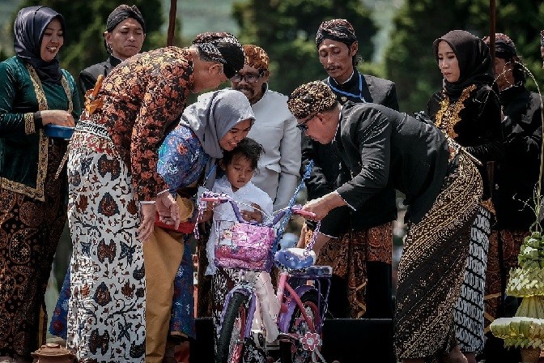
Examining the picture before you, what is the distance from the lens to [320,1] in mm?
67503

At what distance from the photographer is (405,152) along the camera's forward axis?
12.5m

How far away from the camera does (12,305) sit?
13080mm

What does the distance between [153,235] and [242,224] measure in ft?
2.15

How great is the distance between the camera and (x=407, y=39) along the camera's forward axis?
56107mm

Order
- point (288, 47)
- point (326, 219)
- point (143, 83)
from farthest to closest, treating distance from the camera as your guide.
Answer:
point (288, 47), point (326, 219), point (143, 83)

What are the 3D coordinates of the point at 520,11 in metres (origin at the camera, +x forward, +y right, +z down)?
(44.53, 4.96, -3.39)

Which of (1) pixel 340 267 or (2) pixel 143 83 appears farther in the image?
(1) pixel 340 267

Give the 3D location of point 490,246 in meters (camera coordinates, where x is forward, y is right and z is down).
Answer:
(15.48, 1.52, 0.45)

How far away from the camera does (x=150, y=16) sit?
161 ft

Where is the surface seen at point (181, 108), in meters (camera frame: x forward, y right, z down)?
(11.61, -0.47, -0.38)

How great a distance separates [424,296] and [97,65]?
133 inches

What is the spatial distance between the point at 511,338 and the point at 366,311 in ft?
6.85

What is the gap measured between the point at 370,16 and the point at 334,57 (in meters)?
52.1

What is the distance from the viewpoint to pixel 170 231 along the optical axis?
12.1m

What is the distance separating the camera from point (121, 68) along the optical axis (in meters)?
11.7

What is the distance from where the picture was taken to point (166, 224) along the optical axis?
1187 cm

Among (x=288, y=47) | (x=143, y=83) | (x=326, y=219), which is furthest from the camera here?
(x=288, y=47)

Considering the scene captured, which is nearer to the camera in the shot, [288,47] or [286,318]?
[286,318]

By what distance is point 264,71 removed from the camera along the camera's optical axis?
14.6 m

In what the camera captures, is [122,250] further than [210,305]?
No

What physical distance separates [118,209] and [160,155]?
0.59 meters

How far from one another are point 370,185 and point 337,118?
59 centimetres
